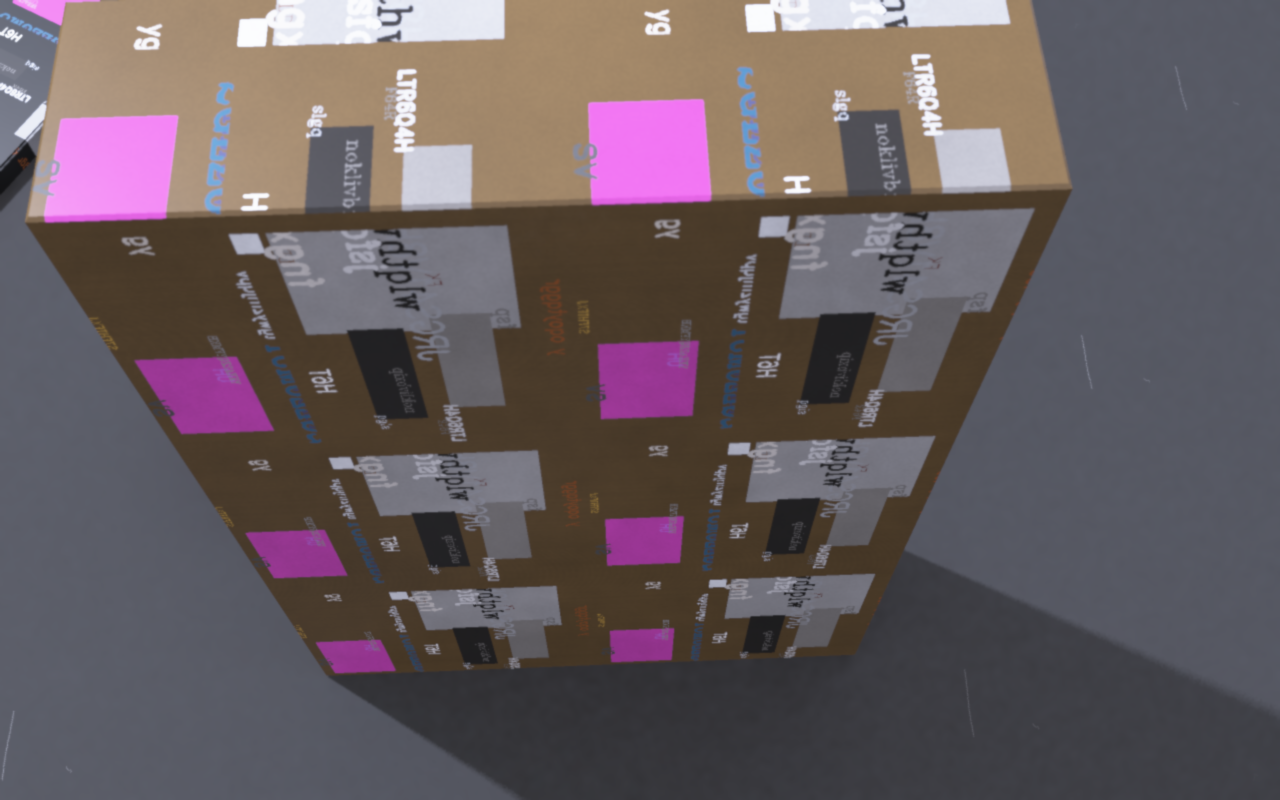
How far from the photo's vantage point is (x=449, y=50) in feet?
0.940

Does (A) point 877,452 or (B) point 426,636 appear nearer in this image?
(A) point 877,452

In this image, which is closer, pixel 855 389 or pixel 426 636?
pixel 855 389

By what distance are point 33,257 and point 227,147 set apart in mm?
387

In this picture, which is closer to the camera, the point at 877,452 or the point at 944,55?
the point at 944,55

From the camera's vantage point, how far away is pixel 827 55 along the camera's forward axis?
11.28 inches

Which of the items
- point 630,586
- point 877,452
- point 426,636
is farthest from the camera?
point 426,636

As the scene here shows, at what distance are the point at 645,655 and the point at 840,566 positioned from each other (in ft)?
0.347

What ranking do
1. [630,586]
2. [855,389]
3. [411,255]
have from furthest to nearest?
[630,586] > [855,389] > [411,255]

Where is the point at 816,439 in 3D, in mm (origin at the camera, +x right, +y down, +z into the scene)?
(45, 10, 368)

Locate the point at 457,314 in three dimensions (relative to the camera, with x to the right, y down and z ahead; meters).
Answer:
(-0.039, -0.018, 0.305)

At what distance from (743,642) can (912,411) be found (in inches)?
7.34

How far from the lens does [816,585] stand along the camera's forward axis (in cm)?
46.8

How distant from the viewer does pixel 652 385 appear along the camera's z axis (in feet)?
1.108

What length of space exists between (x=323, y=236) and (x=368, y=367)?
53 mm

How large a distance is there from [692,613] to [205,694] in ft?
0.614

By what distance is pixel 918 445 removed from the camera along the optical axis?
37.4cm

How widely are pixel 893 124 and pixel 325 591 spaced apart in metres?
0.255

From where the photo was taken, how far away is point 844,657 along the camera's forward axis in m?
0.539

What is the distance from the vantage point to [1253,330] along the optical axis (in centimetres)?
60.4

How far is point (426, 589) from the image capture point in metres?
0.455

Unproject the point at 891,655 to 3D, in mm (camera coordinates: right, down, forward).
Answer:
(94, 96, 540)

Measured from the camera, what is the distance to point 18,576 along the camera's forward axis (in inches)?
21.72
